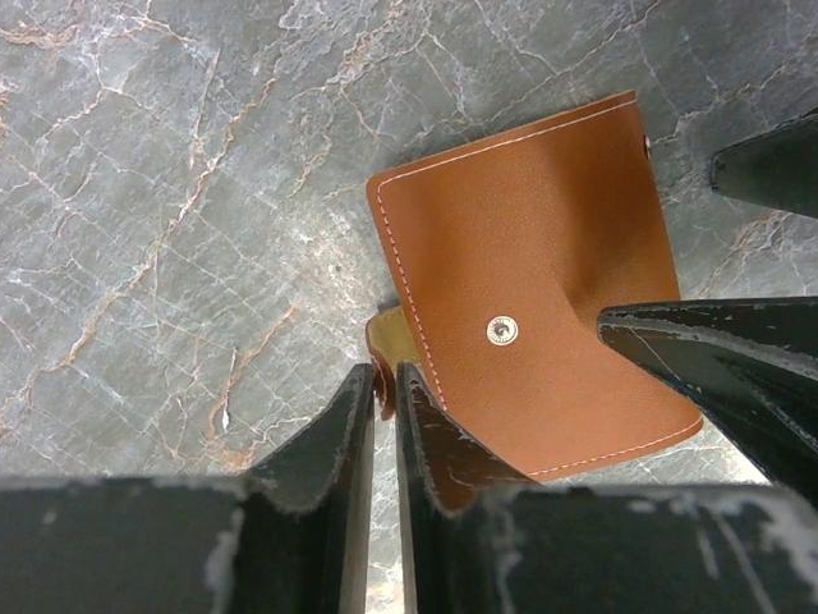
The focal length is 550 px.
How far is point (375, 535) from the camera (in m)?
0.212
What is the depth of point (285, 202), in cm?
17.7
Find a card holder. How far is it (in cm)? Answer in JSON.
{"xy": [531, 307], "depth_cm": 15.6}
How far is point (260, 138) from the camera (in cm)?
17.2
